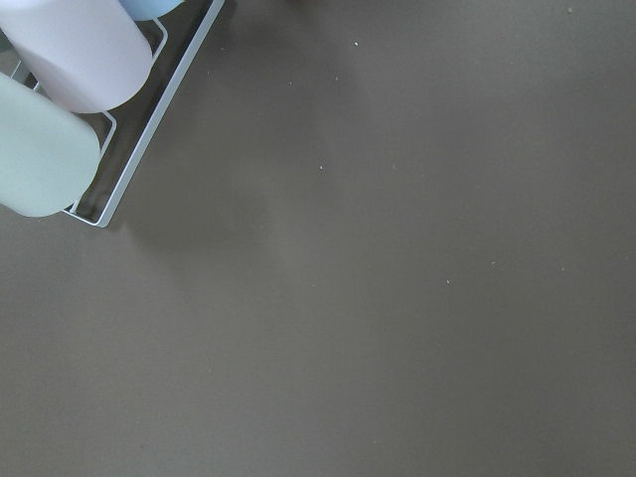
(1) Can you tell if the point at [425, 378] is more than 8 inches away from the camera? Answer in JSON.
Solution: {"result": true}
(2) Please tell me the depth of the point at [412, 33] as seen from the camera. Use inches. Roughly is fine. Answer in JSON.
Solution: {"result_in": 15}
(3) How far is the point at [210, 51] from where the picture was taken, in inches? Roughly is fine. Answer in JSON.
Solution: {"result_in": 15}
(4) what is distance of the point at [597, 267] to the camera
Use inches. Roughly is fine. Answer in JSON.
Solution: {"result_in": 14}
